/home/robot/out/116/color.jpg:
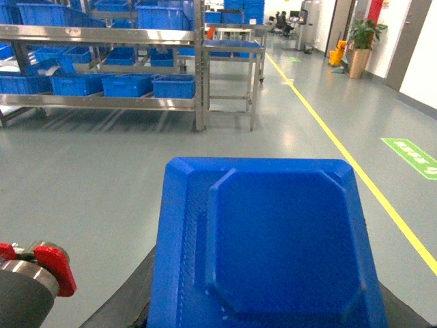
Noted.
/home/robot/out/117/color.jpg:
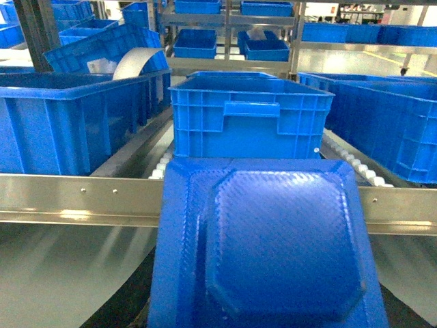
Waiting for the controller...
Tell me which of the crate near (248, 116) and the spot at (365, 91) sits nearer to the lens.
the crate near (248, 116)
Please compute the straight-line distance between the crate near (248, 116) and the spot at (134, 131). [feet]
1.3 feet
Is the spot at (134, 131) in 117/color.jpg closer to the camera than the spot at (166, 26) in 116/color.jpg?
yes
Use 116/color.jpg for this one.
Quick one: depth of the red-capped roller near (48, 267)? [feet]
1.3 feet
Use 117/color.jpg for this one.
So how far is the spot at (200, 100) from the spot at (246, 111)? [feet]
0.3 feet
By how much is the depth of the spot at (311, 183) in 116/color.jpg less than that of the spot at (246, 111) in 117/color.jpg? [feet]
1.5 feet
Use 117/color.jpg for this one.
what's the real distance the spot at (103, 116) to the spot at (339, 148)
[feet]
1.9 feet
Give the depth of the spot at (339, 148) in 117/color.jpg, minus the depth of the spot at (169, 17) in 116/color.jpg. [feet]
-4.5 feet
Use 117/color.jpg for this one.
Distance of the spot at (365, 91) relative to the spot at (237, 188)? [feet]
2.4 feet
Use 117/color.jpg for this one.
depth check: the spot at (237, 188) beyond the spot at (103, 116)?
no
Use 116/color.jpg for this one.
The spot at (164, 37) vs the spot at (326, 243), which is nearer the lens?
the spot at (326, 243)
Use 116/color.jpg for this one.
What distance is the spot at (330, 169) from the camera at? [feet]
0.2 feet
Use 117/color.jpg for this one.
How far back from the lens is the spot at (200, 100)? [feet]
1.7 feet
